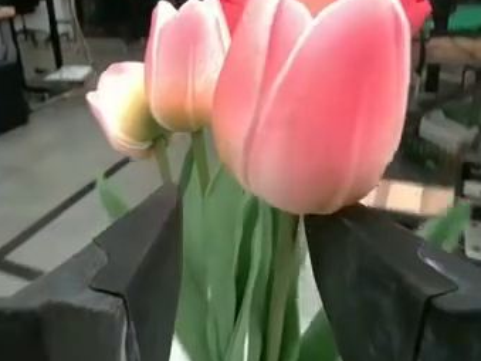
- Distance the end effector must still advance to draw level with the green stem at (161,145)? Answer in a sentence.
- Depth-wise, along the approach, the green stem at (161,145) lies in front of the fingers by 0.080m.
- Distance the end effector must still advance to draw level with the orange tulip at (117,100)? Answer in a sentence.
- Depth-wise, along the approach, the orange tulip at (117,100) lies in front of the fingers by 0.087m.
- what correction lines the end effector up with the pink tulip at (312,87)? horizontal and vertical
Answer in a sentence.
- The sideways and vertical offset from the gripper's axis to the pink tulip at (312,87) is 0.009m to the right and 0.035m up.
- What lateral offset separates the orange tulip at (117,100) from the gripper's fingertips? Answer in a sentence.
- The left/right gap between the gripper fingers and the orange tulip at (117,100) measures 0.046m to the left.
- How far does the green stem at (161,145) sit to either side of the jaws? Answer in a sentence.
- The lateral shift required before the jaws line up with the green stem at (161,145) is 0.027m to the left.
